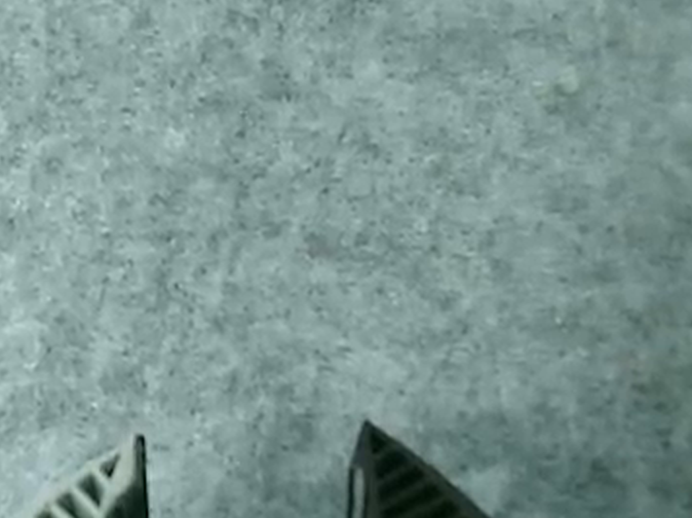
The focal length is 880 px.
The surface at (102, 246) has a depth from the camera of 150 millimetres.
The range from the camera to the surface at (646, 143) is 155 millimetres.
From where the picture was taken, the surface at (624, 386) is about 142 millimetres away.
The surface at (648, 221) and the surface at (540, 106) sit about 26 millimetres from each other.
The picture puts the surface at (540, 106) at a depth of 158 millimetres.
The depth of the surface at (461, 14) is 163 millimetres.
